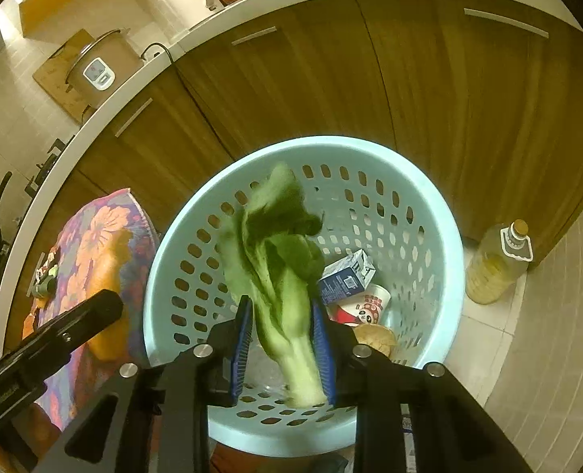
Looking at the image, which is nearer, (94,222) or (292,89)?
(94,222)

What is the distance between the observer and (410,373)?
6.8 cm

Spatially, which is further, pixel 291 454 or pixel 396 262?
pixel 396 262

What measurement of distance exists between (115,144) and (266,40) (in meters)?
0.45

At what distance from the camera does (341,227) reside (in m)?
0.31

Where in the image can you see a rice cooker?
(95, 70)

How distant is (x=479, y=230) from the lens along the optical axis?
1.822 ft

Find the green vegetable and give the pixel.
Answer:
[279, 281]

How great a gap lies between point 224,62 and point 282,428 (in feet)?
2.42

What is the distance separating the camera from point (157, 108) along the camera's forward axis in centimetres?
54.2

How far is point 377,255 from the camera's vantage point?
0.30m

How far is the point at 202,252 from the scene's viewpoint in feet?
0.89

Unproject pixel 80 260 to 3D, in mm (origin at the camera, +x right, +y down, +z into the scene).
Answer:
(-259, 27, 223)

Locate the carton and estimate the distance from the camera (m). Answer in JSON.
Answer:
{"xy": [348, 276], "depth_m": 0.298}

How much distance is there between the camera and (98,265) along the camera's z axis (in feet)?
0.62

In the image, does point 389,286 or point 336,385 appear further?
point 389,286

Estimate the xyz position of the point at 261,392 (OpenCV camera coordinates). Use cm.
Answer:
(-2.8, 15.0, 20.5)

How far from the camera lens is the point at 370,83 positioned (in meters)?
0.41

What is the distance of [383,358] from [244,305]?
61mm

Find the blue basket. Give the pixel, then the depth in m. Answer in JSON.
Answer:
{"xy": [440, 232], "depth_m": 0.136}

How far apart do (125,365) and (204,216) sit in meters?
0.22
